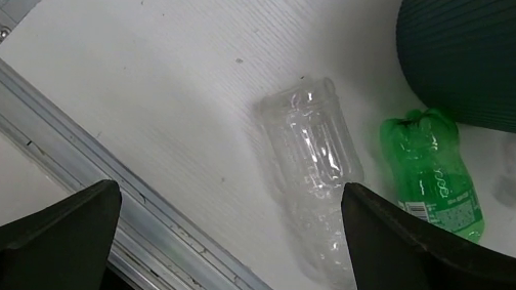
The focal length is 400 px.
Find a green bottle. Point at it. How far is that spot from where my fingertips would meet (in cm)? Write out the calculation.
Where the fingertips would meet: pixel (228, 190), depth: about 14.9 cm
Green bottle: pixel (420, 143), depth: about 31.5 cm
Ahead = object depth - fingertip depth = 31.5 - 14.9 = 16.6 cm
Right of the fingertips: about 14.5 cm
Down from the fingertips: about -1.8 cm
Total distance = sqrt(ahead^2 + right^2 + down^2) = sqrt(16.6^2 + 14.5^2 + (-1.8)^2) = 22.1 cm
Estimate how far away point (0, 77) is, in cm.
34.6
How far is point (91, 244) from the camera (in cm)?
12.5
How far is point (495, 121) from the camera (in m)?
0.286
